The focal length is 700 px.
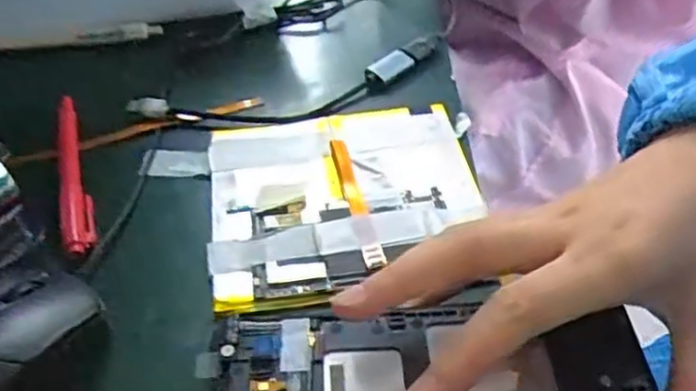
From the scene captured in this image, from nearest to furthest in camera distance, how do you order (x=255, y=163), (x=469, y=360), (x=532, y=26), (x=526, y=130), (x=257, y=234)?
(x=469, y=360), (x=257, y=234), (x=255, y=163), (x=532, y=26), (x=526, y=130)

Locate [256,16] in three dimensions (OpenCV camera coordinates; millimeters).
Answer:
(-60, -116, 459)

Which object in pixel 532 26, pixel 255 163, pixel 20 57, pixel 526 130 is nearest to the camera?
pixel 255 163

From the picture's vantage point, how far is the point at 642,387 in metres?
0.239

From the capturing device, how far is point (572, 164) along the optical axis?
774 mm

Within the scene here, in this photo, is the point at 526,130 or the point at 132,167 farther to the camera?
the point at 526,130

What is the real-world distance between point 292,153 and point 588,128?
48.0 centimetres

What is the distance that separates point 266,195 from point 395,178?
6.5 centimetres

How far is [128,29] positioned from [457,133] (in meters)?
0.229

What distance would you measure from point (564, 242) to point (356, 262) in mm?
104

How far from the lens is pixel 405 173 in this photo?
0.351 meters

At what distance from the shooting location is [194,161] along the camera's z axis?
376 millimetres

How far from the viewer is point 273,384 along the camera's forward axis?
0.797 feet

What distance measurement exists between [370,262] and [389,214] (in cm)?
3.2

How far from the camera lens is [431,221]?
1.070 ft

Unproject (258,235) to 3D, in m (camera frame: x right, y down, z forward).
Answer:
(-0.041, 0.019, 0.326)

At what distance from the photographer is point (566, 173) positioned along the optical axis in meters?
0.779

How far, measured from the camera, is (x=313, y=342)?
254 millimetres

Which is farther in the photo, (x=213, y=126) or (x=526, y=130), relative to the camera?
(x=526, y=130)

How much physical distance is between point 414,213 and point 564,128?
471 mm

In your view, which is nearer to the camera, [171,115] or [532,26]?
[171,115]

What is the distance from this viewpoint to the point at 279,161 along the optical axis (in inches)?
14.36

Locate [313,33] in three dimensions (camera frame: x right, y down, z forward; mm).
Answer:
(-23, -107, 468)
